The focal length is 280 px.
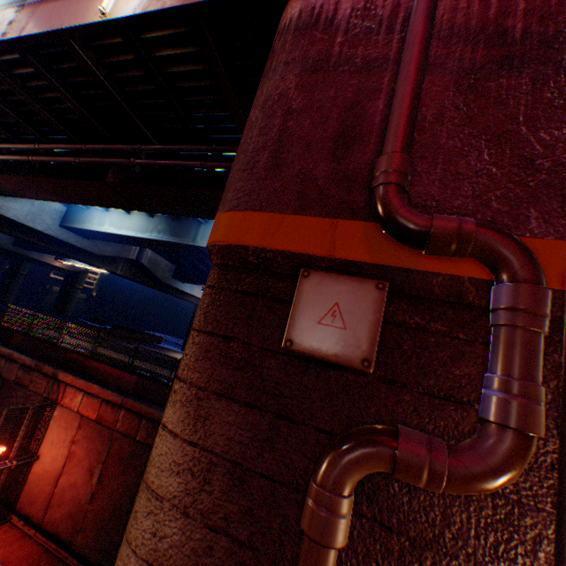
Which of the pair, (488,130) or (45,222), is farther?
(45,222)

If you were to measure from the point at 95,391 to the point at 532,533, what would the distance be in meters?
15.7

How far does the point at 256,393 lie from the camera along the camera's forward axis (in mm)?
2061

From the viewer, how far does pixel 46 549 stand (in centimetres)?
1143

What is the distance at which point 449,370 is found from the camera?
176 centimetres

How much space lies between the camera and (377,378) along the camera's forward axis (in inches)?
73.4

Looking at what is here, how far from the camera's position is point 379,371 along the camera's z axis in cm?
187

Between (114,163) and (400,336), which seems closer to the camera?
(400,336)

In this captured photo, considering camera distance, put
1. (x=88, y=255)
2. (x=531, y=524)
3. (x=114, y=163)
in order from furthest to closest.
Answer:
(x=88, y=255) → (x=114, y=163) → (x=531, y=524)

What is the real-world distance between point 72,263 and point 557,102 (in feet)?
171

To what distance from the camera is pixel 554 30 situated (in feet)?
7.00

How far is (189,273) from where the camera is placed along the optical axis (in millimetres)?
27875

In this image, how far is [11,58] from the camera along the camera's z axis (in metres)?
7.65

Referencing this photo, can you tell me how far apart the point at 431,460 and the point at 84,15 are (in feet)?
30.8

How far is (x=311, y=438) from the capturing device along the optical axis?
73.9 inches

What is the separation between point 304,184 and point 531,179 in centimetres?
156

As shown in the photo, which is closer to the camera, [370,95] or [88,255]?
[370,95]

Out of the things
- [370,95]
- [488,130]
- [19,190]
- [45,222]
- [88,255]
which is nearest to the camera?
[488,130]

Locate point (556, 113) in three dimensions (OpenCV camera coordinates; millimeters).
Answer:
(1894, -1172, 1958)

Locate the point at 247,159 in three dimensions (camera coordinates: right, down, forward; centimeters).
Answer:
(-34, -117, 268)

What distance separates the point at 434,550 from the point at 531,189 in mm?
2255

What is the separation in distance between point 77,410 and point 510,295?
55.7ft

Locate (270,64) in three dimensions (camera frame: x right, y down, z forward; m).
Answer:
(-0.14, -2.34, 3.03)
